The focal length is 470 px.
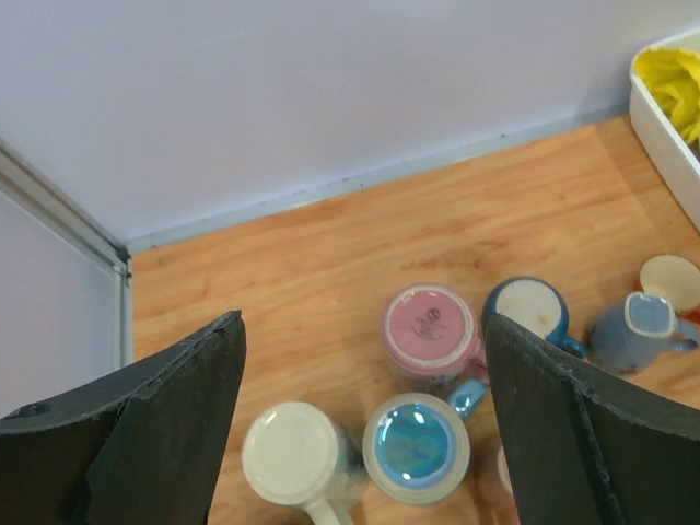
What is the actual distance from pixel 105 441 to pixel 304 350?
0.47 metres

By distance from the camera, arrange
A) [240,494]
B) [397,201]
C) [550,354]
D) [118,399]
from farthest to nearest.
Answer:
[397,201] → [240,494] → [550,354] → [118,399]

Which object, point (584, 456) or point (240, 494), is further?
point (240, 494)

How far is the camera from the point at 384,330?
0.41 meters

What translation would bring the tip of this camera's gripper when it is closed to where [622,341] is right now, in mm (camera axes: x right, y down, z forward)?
(245, 54, 270)

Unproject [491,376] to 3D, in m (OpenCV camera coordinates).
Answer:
(0.042, 0.034, 0.140)

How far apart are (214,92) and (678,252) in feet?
1.77

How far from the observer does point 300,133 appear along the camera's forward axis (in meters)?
0.56

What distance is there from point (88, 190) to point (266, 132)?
0.721 ft

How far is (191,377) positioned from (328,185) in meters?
0.55

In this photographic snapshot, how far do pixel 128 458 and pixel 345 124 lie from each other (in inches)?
20.73

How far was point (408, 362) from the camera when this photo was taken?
0.40 meters

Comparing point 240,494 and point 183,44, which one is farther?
point 240,494

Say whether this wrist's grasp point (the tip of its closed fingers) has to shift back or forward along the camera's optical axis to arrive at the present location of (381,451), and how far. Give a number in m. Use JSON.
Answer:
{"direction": "forward", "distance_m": 0.218}

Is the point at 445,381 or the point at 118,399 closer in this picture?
the point at 118,399

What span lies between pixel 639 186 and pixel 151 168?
23.15 inches

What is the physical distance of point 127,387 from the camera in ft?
0.29

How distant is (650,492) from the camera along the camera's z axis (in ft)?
0.20

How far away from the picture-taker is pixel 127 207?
596 millimetres

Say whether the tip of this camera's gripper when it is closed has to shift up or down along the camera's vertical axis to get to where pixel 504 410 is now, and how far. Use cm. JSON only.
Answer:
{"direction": "down", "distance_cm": 2.1}

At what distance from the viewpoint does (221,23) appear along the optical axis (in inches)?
16.95

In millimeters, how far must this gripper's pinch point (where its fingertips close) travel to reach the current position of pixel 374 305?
403

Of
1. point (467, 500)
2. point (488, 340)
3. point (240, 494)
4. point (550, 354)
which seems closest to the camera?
point (550, 354)

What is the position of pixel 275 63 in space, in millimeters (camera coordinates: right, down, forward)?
(-75, -199, 477)

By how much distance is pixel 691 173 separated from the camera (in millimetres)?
486

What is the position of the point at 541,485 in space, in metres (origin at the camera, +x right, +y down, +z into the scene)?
(0.041, 0.048, 0.100)

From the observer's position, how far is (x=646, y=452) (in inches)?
2.46
